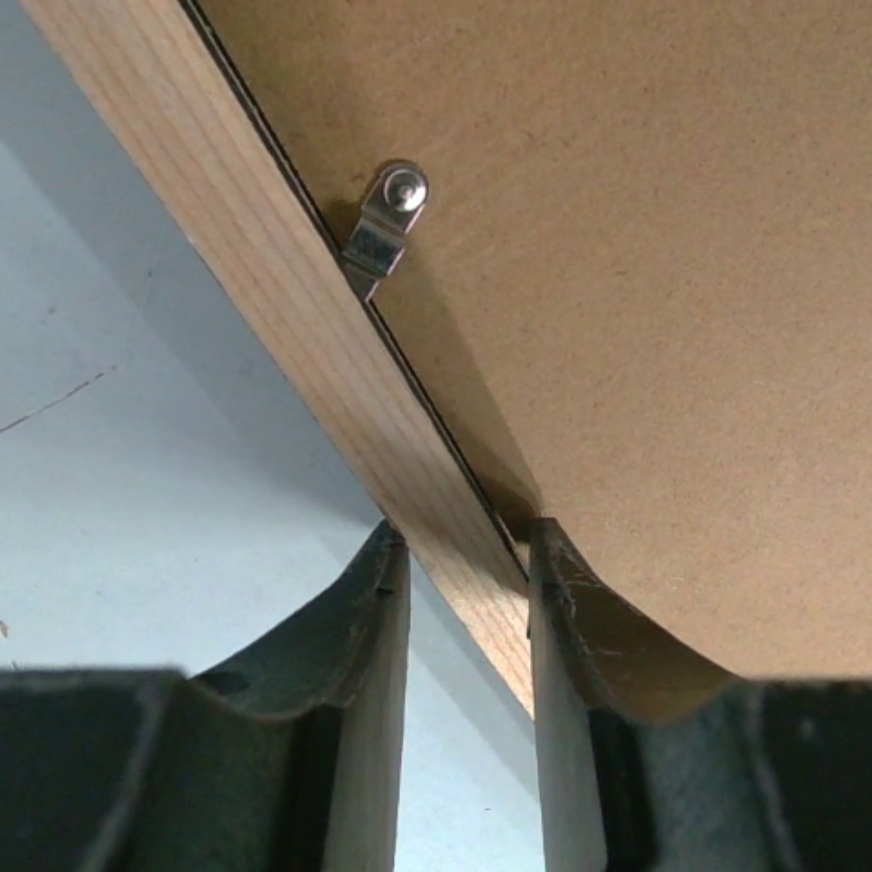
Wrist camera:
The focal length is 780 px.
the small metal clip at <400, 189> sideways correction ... Left 11 mm.
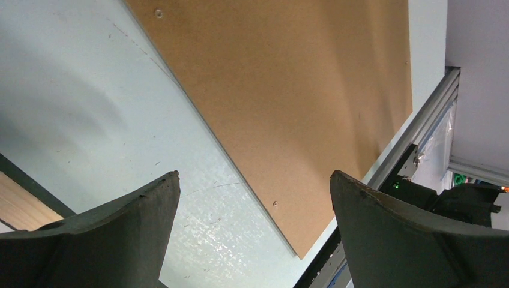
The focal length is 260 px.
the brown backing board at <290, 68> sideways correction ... Right 32 mm.
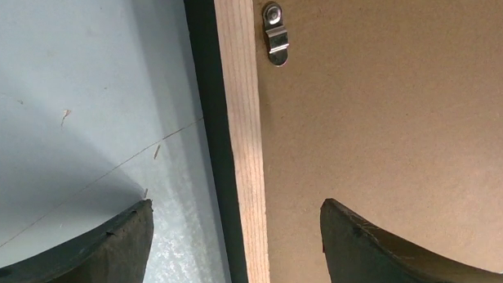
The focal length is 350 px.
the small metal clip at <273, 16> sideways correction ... Right 15 mm.
